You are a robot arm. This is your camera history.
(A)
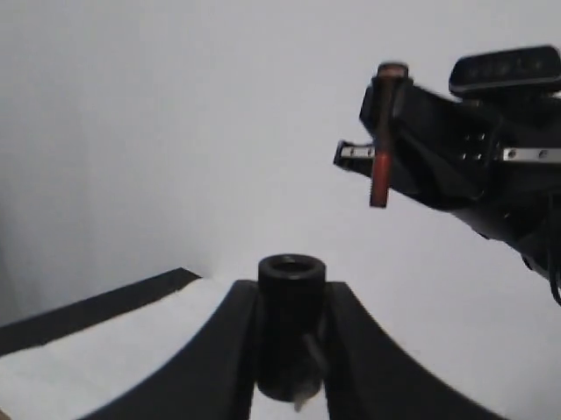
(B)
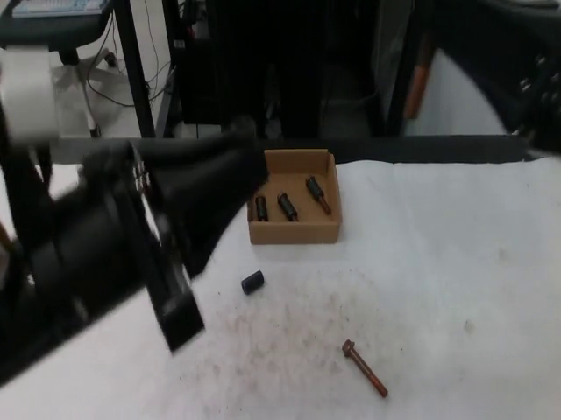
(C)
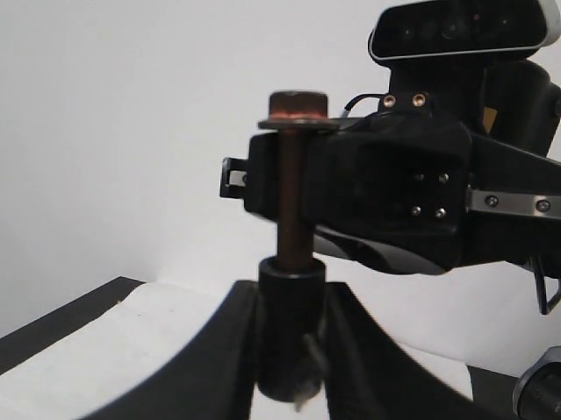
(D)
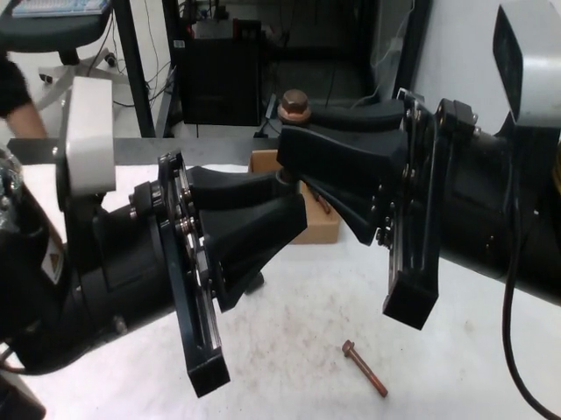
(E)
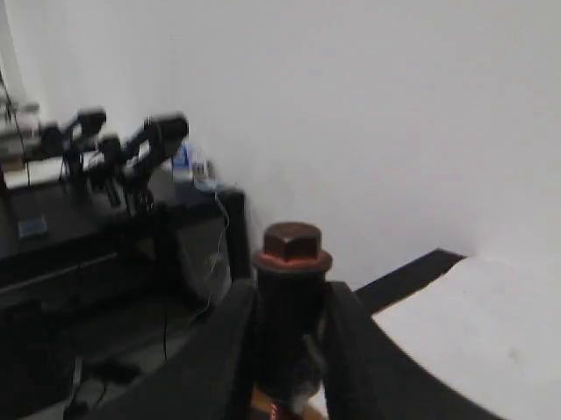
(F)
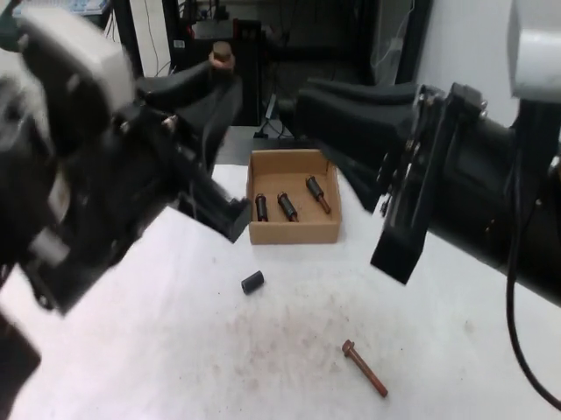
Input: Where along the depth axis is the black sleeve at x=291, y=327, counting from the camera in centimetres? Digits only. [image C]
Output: 10.5
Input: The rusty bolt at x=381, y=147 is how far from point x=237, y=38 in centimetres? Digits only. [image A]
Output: 57.3
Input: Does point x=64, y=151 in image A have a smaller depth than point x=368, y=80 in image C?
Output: No
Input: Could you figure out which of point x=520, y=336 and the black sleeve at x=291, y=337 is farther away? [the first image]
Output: point x=520, y=336
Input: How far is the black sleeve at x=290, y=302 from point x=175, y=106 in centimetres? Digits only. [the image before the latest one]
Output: 161.0
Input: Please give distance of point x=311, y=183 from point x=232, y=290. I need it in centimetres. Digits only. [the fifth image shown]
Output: 101.7
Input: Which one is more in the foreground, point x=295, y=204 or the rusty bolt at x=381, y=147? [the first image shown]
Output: rusty bolt at x=381, y=147
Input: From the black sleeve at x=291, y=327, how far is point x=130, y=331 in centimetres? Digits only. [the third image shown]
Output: 64.5
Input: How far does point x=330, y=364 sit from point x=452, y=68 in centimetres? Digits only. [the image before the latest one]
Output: 68.1
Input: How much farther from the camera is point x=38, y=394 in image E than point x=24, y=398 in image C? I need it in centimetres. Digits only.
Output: 99.5
